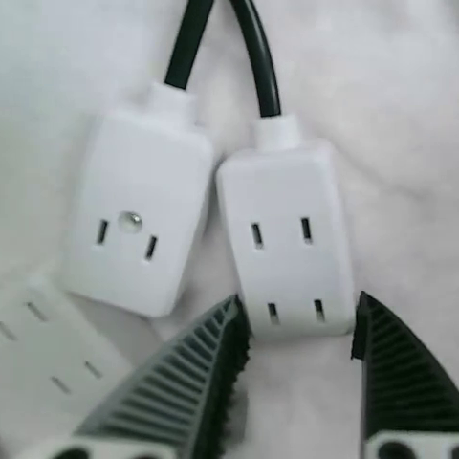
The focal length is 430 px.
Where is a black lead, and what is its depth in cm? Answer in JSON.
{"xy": [255, 68], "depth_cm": 9.9}
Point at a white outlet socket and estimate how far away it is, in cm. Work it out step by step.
Pixel: (285, 240)
Edges: (266, 119), (302, 335)
Span in the image = sqrt((302 - 266)^2 + (335 - 119)^2) = 219 px
Actual span: about 5.8 cm
Depth = focal length * actual span / span in the image = 430 * 5.8 / 219 = 11.4 cm
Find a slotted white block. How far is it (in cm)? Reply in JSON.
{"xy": [35, 354], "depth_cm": 12.2}
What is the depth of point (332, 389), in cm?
13.7
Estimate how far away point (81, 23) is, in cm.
10.0
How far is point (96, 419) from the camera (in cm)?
8.3
